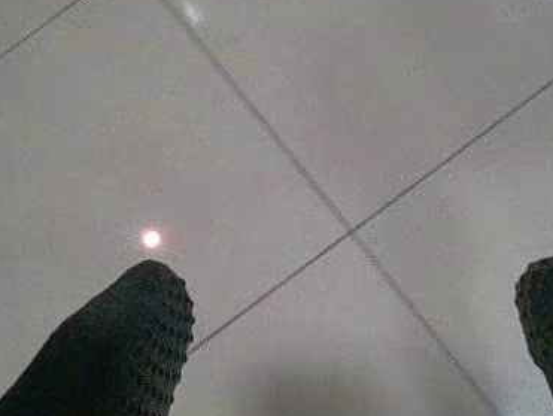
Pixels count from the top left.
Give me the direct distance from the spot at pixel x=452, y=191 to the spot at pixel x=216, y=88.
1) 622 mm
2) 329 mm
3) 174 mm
2

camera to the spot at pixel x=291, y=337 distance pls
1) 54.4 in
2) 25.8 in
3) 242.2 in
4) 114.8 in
2

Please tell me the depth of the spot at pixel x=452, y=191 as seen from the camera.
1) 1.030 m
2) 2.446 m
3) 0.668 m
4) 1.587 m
3

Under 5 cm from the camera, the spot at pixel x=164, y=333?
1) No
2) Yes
1

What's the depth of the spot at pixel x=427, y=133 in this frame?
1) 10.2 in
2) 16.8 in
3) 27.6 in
3

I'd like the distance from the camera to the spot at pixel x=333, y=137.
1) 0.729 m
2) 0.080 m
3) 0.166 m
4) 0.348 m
1

